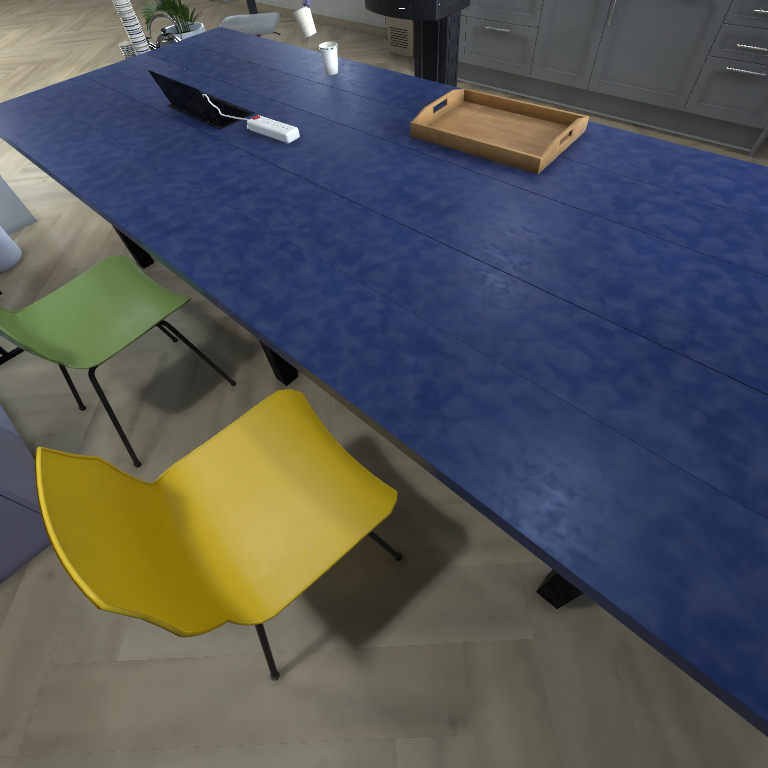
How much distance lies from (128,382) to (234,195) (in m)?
1.05

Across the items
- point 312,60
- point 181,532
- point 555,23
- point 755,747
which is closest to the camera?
point 181,532

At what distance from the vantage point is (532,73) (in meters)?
3.07

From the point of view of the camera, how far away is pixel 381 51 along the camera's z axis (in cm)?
409.2

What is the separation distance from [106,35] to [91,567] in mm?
6977

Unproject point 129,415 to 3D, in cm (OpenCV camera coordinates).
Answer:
(-104.8, 13.0, 173.9)

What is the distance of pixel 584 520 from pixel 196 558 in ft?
2.56

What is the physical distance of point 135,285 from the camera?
1516 millimetres

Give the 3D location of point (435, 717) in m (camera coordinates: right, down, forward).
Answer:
(0.134, 0.867, 1.098)

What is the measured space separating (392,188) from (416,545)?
1.09m

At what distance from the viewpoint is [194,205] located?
1.24 meters

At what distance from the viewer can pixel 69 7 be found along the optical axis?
20.056 feet

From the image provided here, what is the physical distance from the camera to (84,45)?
4.92 metres

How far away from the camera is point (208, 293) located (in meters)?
1.01

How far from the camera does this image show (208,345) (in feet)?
6.37

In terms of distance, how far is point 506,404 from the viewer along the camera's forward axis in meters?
0.77

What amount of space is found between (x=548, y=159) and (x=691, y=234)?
44.2 cm

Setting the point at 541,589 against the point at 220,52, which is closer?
the point at 541,589

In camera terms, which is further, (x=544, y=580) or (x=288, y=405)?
(x=544, y=580)

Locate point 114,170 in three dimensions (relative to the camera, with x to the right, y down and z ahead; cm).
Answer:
(-90.0, -71.3, 141.0)

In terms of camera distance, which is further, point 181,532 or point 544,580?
point 544,580

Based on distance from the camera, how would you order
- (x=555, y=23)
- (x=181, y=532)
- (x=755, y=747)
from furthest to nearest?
(x=555, y=23), (x=755, y=747), (x=181, y=532)

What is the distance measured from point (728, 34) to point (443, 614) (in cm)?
326.4
